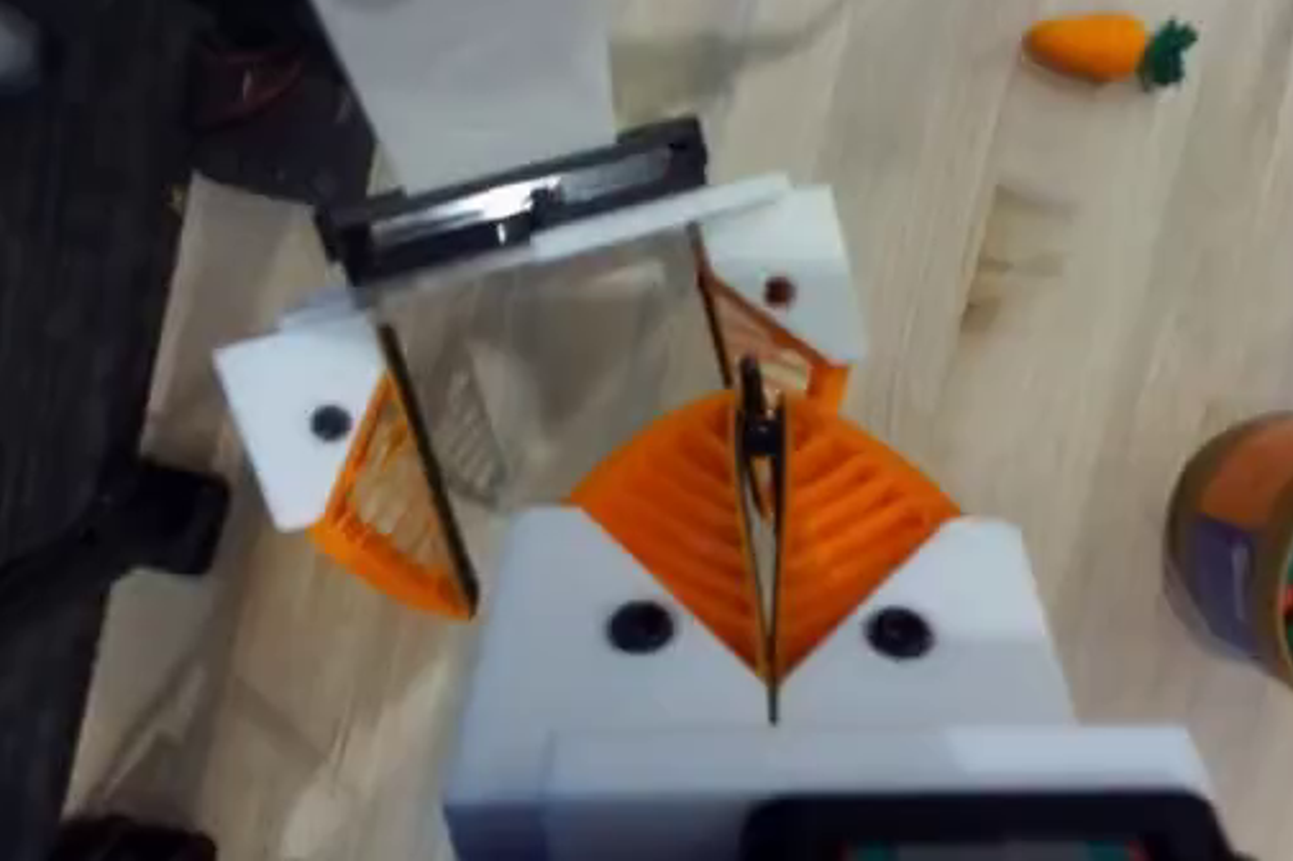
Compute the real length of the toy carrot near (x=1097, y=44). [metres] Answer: About 0.074 m.
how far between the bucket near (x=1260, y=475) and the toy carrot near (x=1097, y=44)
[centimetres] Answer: About 21.8 cm.
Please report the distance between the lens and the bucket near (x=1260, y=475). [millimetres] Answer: About 443 mm.
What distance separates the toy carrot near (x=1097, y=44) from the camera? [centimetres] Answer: About 44.4 cm.
